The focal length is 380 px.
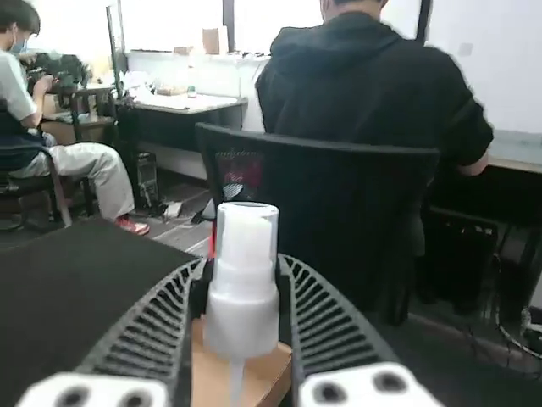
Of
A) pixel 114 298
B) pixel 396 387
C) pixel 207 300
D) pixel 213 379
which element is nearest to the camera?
pixel 396 387

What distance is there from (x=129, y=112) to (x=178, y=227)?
0.751m

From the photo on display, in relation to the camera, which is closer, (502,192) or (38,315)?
(38,315)

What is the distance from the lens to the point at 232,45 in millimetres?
2290

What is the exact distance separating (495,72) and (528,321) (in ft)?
3.045

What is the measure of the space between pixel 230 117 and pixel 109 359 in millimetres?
2439

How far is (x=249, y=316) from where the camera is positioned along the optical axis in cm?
12.5

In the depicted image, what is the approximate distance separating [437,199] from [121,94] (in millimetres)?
1842

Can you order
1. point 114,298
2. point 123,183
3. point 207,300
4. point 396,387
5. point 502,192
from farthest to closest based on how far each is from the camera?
1. point 123,183
2. point 502,192
3. point 114,298
4. point 207,300
5. point 396,387

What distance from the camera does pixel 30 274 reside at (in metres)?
0.571

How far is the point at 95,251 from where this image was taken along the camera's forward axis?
63.6cm

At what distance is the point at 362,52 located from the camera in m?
0.699

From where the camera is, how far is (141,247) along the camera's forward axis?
0.654 m

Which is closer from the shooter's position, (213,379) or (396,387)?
(396,387)

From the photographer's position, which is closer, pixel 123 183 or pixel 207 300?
pixel 207 300

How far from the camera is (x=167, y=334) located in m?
0.093

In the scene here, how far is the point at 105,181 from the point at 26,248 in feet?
4.648

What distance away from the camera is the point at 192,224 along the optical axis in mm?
2256

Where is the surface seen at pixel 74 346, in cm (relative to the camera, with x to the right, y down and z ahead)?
(-23.8, 16.8, 45.1)

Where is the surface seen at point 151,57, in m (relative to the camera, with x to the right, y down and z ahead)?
(-0.853, -0.988, 2.589)

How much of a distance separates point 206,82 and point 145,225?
0.991 meters

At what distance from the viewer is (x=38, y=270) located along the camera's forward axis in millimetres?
581

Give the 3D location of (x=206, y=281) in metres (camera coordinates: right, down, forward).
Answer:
(-0.023, 0.026, 0.126)
